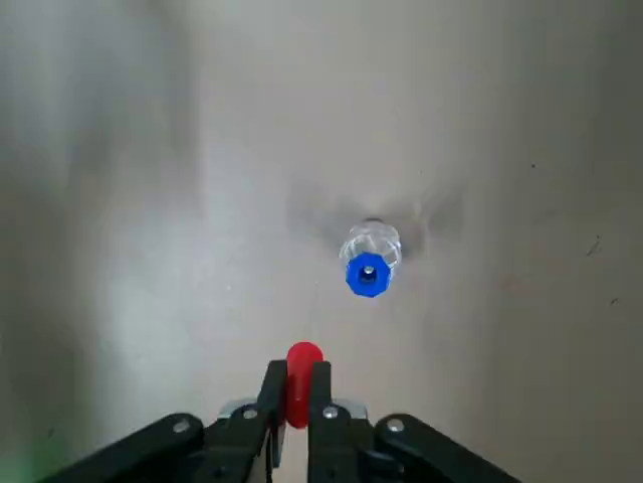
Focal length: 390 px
Relative to the claw's center line in the wrist camera, how far up or down is the dropper bottle near x=369, y=259? Answer in inches.
=> Up by 1.0 inches
The dropper bottle near x=369, y=259 — left of the gripper or not?
=> No
How far should I advance the hand so its fingertips are level with the dropper bottle near x=369, y=259? Answer in inches.
=> 6.0 inches
